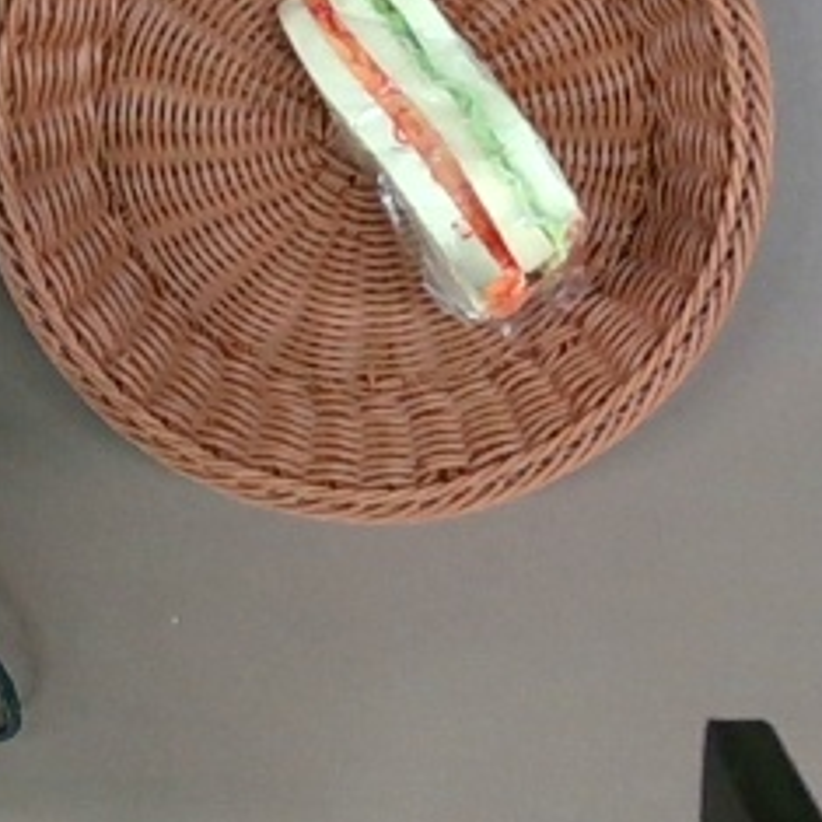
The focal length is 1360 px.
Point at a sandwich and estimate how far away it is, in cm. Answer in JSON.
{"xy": [470, 180], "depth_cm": 44.6}
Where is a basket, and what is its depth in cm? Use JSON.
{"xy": [201, 253], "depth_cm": 54.9}
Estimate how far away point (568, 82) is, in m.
0.53
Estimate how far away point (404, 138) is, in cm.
46.0
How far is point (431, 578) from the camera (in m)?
0.60
